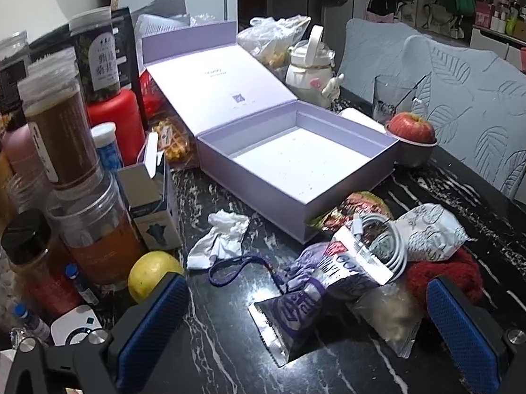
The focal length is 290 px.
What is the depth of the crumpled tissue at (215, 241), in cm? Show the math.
Real size ≈ 4.8 cm
Edge pixels: (200, 238), (242, 248)
Size in the image = √((242 - 200)² + (248 - 238)²) = 43 px
Depth = focal length × real size / size in the image = 290 × 4.8 / 43 = 32.4 cm
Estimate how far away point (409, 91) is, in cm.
49.5
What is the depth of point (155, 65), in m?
0.457
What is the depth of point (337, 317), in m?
0.255
